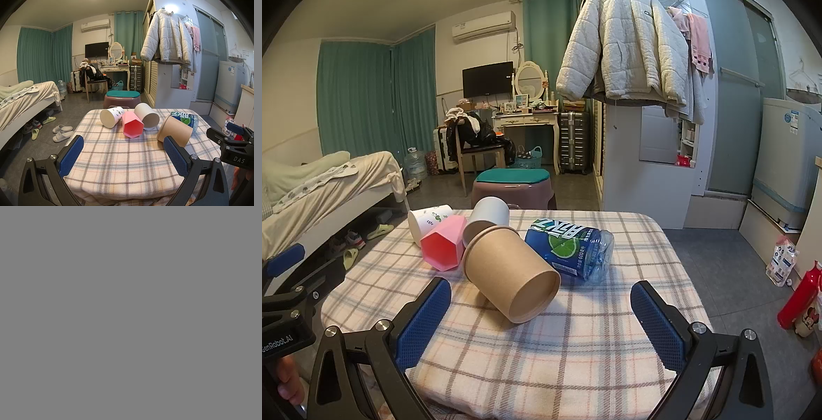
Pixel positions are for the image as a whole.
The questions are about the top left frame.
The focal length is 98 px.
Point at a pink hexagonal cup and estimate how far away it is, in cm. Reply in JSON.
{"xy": [132, 125], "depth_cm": 28.8}
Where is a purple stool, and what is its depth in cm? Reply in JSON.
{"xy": [122, 97], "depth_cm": 80.4}
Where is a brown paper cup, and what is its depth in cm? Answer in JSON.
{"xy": [174, 128], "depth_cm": 22.9}
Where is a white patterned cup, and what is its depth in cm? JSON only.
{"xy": [111, 116], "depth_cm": 33.1}
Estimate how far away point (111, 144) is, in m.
0.278
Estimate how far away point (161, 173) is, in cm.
18.0
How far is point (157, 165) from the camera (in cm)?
20.3
